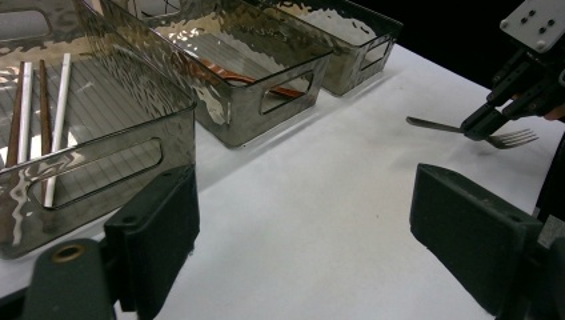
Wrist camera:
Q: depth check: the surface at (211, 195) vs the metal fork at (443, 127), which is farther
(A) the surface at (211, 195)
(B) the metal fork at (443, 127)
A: B
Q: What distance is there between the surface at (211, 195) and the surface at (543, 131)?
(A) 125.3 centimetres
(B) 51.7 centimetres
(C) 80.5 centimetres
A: B
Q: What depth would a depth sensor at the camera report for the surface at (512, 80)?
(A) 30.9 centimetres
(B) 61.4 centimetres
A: A
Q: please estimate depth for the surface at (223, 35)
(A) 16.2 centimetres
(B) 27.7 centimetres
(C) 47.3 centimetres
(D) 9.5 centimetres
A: C
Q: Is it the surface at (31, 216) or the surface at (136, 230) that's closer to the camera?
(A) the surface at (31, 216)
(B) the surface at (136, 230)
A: B
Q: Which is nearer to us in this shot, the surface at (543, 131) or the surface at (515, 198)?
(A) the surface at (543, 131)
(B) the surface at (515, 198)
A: B
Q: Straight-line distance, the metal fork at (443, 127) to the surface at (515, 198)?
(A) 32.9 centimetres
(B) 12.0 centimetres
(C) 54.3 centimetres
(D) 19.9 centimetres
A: B
